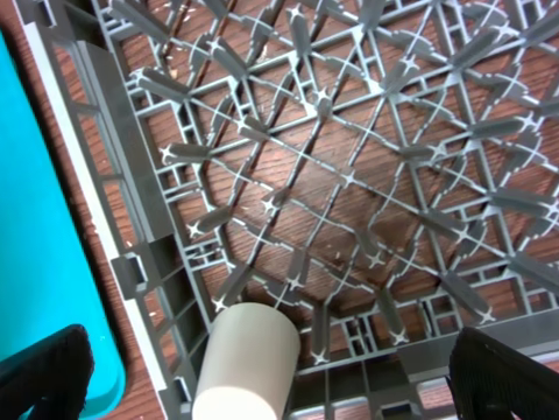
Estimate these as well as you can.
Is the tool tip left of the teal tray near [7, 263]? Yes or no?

no

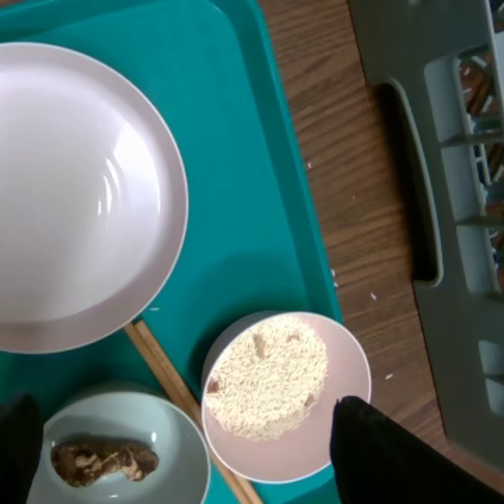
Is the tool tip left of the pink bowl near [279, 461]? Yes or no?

yes

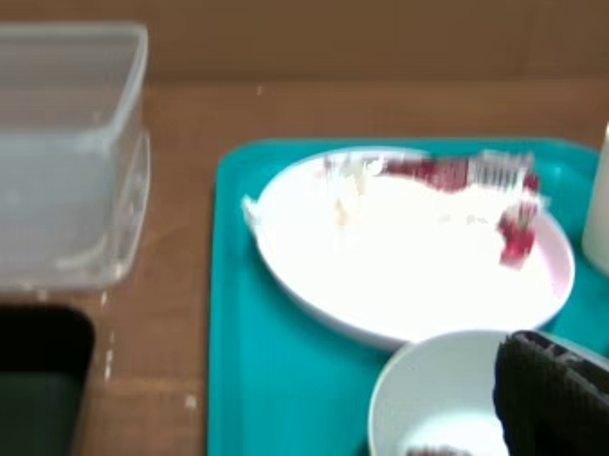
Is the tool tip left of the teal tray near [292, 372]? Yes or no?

yes

